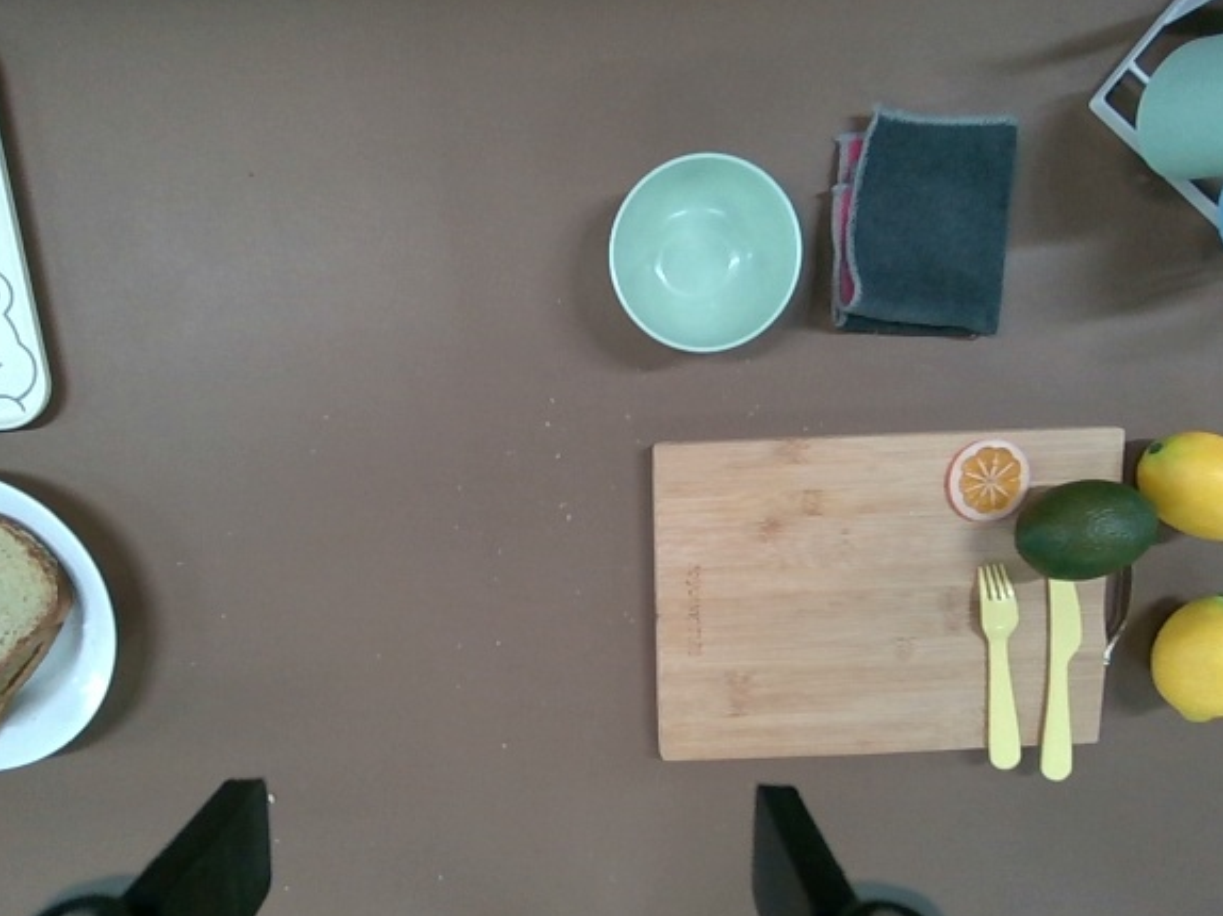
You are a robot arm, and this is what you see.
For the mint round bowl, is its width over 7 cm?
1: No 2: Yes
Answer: 2
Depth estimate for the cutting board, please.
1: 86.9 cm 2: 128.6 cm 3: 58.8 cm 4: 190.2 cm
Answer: 3
